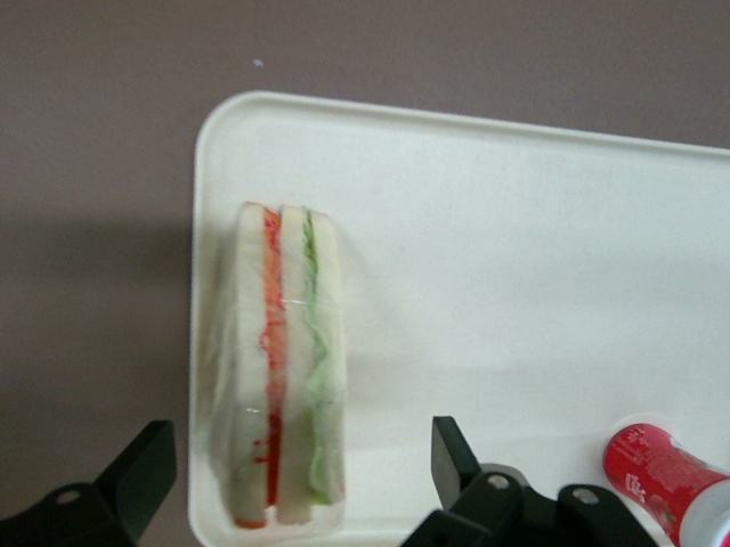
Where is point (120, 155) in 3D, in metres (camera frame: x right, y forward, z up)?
(-0.130, 0.231, 0.065)

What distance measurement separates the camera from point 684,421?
0.30 m

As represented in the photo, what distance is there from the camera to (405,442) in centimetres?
27.8

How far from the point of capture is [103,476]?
0.365 feet

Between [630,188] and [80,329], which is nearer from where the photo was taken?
[80,329]

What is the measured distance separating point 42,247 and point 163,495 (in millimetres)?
168

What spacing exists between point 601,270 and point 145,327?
0.28 metres

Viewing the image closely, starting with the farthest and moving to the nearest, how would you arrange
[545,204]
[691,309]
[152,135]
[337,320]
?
[691,309] → [545,204] → [152,135] → [337,320]

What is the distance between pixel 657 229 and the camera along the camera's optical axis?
0.28 metres

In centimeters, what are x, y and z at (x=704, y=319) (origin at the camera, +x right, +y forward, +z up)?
(22.3, 29.2, -2.7)

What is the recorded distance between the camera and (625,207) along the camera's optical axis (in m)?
0.27

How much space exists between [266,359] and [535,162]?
0.628ft

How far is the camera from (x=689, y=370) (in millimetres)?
297

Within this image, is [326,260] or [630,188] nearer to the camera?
[326,260]

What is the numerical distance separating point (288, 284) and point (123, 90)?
0.14 meters

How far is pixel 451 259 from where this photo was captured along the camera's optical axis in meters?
0.26

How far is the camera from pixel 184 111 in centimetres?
23.2

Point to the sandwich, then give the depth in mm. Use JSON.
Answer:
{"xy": [285, 366], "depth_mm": 179}
